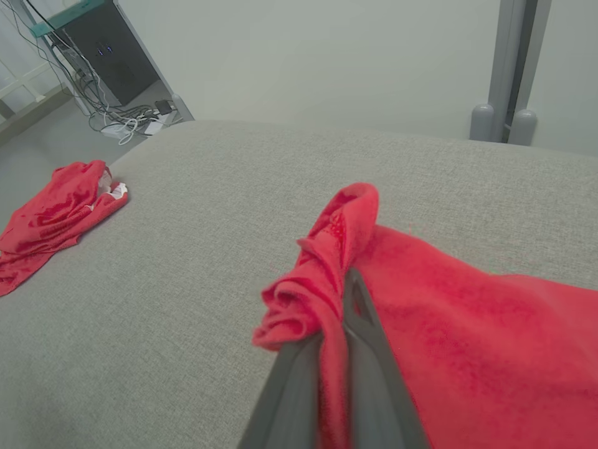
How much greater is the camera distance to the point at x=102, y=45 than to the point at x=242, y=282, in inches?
~61.3 inches

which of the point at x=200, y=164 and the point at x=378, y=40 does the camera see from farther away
The point at x=378, y=40

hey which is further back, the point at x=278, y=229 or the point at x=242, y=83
The point at x=242, y=83

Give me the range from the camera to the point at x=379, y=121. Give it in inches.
~28.3 inches

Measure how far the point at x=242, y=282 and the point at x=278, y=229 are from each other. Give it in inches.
~2.4 inches

